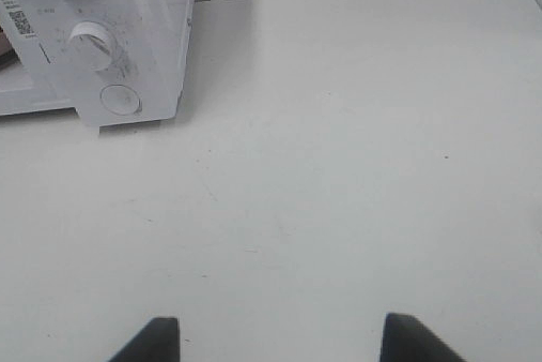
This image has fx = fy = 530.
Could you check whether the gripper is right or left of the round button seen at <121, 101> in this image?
right

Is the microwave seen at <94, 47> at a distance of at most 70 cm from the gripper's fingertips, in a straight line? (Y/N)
Y

